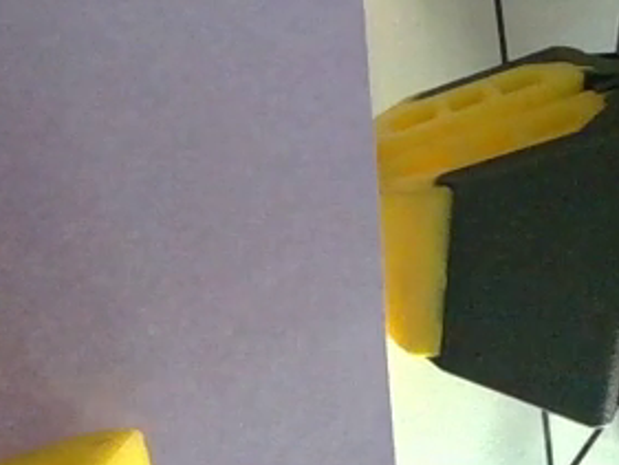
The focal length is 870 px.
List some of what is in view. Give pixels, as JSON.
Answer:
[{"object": "sheet", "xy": [27, 18]}]

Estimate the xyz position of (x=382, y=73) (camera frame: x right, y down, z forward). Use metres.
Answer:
(0.017, -0.036, 0.197)

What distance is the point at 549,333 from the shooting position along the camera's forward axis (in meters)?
0.154

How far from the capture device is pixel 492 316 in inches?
6.05

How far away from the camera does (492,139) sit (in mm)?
154

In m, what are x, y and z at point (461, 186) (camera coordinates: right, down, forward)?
(0.026, -0.008, 0.145)

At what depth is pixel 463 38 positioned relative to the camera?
0.223 m

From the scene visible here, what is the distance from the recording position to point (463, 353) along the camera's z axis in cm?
15.7

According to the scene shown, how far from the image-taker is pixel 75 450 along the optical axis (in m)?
0.088

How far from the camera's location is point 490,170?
0.472 ft

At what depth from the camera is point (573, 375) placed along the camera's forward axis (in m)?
0.157
